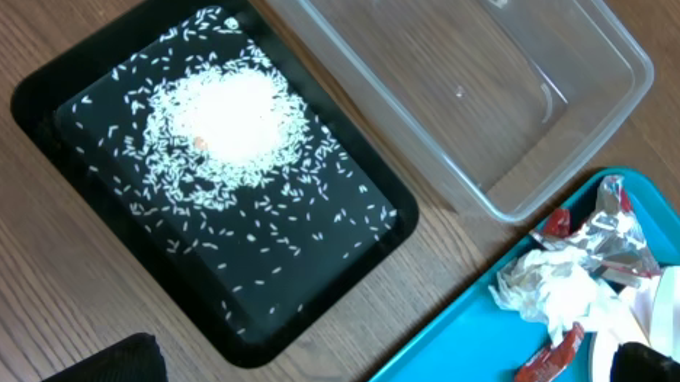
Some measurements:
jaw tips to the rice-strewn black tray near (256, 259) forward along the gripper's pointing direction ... 25.2 centimeters
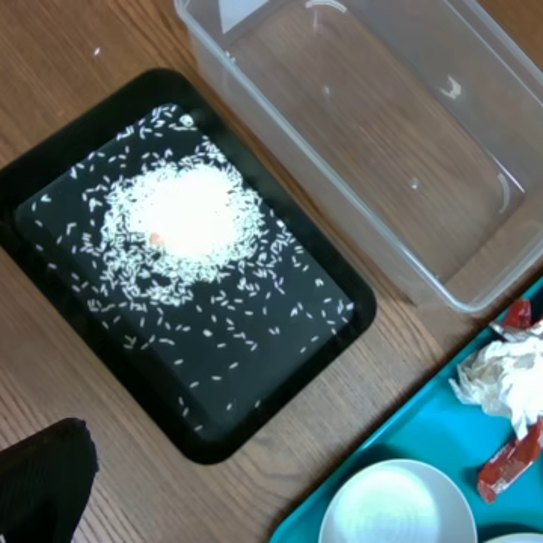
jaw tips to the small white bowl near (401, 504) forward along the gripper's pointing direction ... 20.5 centimeters
